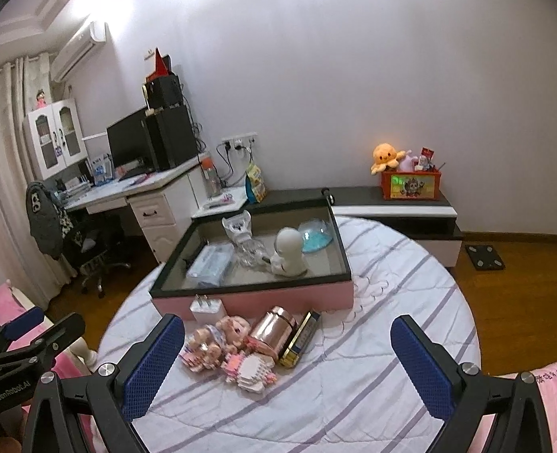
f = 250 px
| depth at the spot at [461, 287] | 1.056 m |
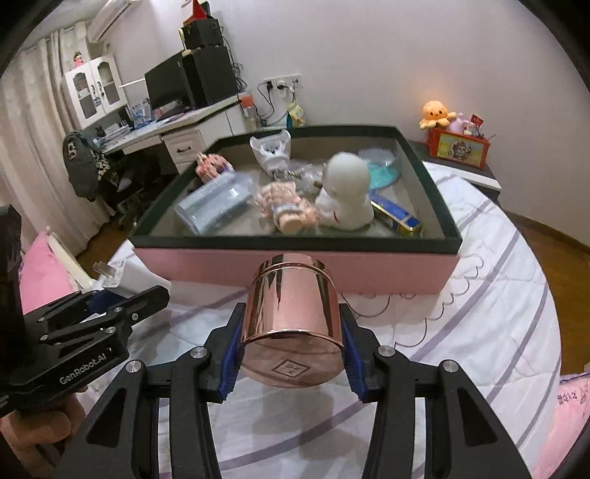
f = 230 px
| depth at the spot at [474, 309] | 0.133 m |
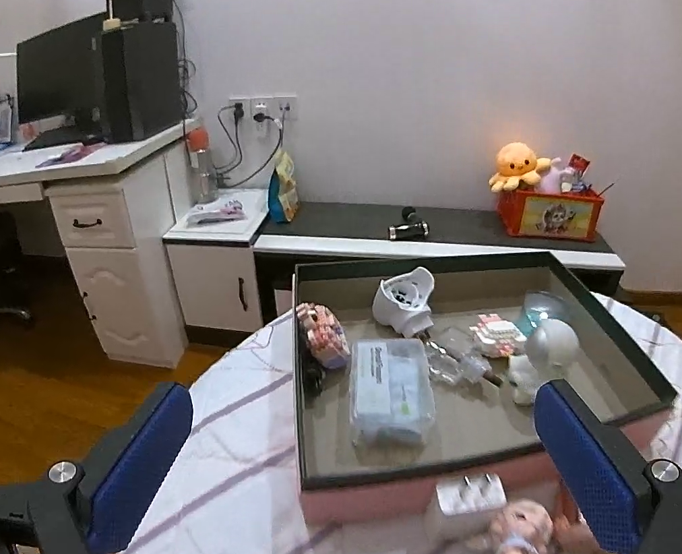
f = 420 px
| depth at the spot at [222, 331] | 1.387 m |
